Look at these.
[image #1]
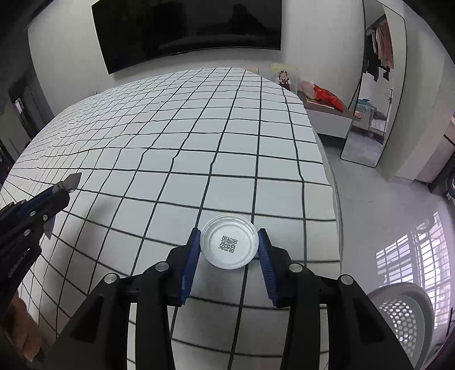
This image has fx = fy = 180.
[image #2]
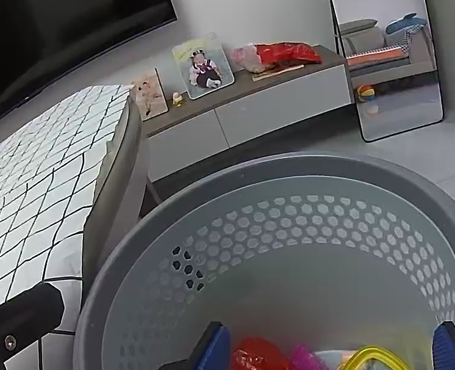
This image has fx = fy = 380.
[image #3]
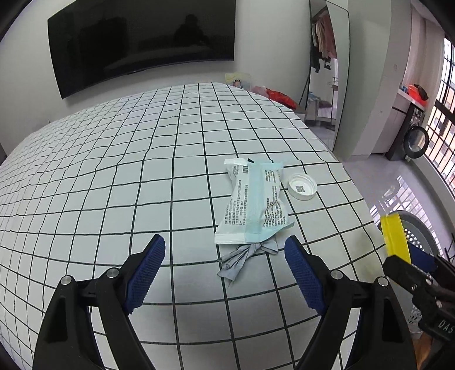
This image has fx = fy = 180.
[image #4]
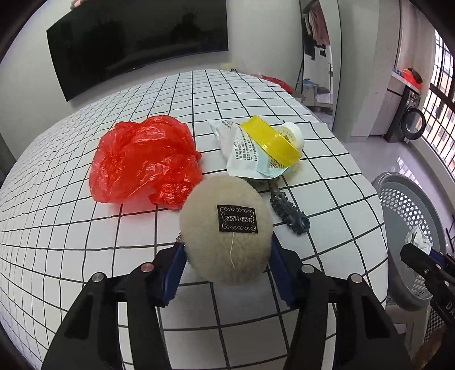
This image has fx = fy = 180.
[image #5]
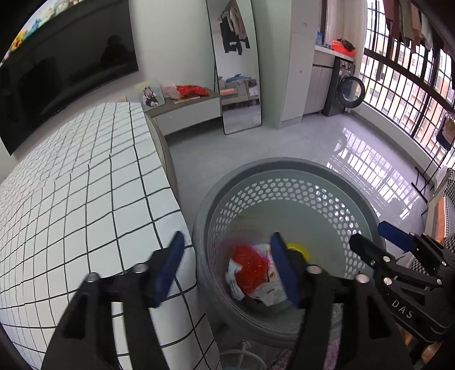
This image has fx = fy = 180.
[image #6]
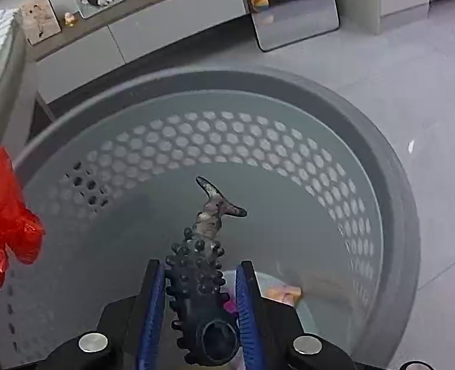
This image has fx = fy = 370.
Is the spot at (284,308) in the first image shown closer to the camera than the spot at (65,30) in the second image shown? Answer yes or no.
Yes.
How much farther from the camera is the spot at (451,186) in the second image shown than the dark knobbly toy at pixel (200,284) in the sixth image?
1033 millimetres.
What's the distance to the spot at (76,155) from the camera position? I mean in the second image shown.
~426 millimetres.
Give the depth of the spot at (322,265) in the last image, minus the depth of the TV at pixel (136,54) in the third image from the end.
-557 millimetres.
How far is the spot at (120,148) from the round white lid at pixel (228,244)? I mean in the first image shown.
~219 millimetres.
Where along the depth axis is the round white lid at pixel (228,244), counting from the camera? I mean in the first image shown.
~121 millimetres.
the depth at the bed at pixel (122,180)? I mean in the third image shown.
~225 millimetres.
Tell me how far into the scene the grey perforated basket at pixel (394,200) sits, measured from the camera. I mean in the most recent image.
~154 millimetres.
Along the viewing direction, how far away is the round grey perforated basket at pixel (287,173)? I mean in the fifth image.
~273 millimetres.
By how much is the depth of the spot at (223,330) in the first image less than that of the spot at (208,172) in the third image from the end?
100 millimetres.
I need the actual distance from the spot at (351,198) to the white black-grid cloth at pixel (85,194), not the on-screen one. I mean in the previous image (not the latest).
~405 millimetres.
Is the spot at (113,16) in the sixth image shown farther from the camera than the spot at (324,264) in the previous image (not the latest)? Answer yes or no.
Yes.
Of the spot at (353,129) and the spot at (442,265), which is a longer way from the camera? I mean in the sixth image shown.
The spot at (442,265).
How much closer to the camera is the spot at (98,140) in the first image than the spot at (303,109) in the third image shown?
1023 millimetres.
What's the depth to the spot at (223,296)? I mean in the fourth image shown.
~117 millimetres.
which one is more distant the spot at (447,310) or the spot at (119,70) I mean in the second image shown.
The spot at (119,70).
